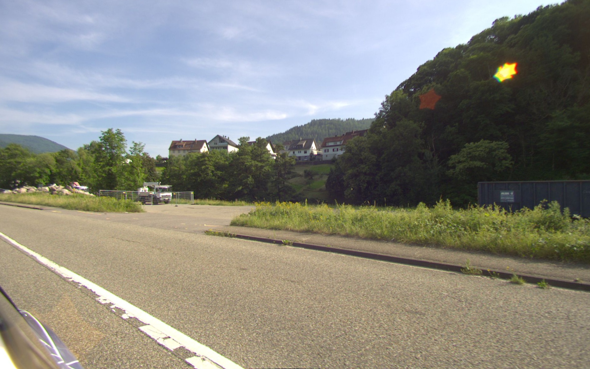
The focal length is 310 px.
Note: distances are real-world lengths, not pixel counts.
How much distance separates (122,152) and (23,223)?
2233 inches

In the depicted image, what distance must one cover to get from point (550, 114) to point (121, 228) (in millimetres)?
80171

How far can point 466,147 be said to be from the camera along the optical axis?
63.1 m

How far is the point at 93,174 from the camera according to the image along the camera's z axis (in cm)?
6438

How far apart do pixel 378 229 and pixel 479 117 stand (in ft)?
236

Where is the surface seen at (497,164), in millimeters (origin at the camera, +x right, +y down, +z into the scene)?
(40218, -3610, 59455)

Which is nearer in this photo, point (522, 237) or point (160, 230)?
point (522, 237)

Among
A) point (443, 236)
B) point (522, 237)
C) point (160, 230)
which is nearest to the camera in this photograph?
point (522, 237)

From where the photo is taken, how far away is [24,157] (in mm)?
77528

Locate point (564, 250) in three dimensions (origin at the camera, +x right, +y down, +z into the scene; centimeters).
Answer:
(482, 115, 538)

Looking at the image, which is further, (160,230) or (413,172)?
(413,172)

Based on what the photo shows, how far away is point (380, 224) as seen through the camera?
819cm

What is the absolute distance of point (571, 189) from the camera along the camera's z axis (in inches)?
729

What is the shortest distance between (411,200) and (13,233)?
68.5m

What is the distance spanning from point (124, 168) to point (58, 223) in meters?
50.8

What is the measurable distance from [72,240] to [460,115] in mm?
82504

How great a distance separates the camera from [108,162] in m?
65.5

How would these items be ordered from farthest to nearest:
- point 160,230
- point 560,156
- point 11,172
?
point 11,172 → point 560,156 → point 160,230

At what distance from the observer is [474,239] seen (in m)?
6.43

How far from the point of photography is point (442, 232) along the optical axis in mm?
6989

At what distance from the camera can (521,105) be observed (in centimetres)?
6635

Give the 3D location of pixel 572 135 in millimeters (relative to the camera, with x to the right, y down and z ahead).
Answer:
(50286, -8345, 54712)

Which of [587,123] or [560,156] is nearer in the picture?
[587,123]
